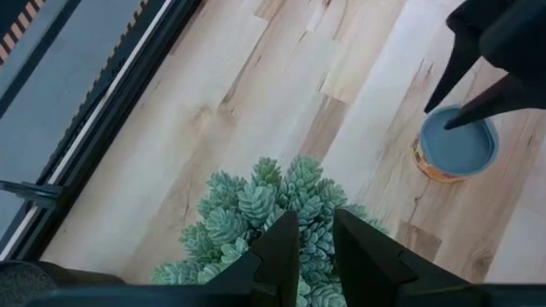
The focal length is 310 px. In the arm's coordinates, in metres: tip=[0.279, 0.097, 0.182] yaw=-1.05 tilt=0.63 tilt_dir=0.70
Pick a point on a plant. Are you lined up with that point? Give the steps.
Plant: at (242, 206)
Going straight down, the gripper lands at: (321, 237)
Gap right in the image ~ -0.044 m
Gap up in the image ~ 0.017 m
Image right, in the arm's axes = (cos(yaw), sin(yaw)) = (cos(-1.05), sin(-1.05)) = (0.498, -0.867)
Image up, in the arm's axes = (-sin(yaw), cos(yaw)) = (0.867, 0.498)
Move = gap right * image right + gap up * image up = -0.044 * (0.498, -0.867) + 0.017 * (0.867, 0.498) = (-0.007, 0.047) m
Goal = tip + move = (0.279, 0.097) + (-0.007, 0.047) = (0.272, 0.144) m
Distance to move = sqrt((-0.007)**2 + 0.047**2) = 0.048 m
Lined up (within 0.02 m)? 0.048 >= 0.02, so no
